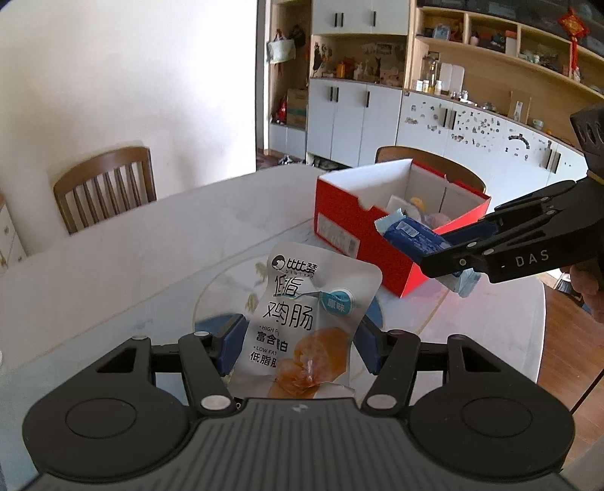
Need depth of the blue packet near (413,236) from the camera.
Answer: 22.3 cm
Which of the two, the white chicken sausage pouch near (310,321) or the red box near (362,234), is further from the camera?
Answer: the red box
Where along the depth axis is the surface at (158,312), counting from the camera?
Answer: 34.4 cm
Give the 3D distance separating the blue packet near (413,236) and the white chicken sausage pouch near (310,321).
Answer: 13.2 cm
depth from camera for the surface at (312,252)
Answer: 15.8 cm
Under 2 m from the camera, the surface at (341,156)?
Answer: no
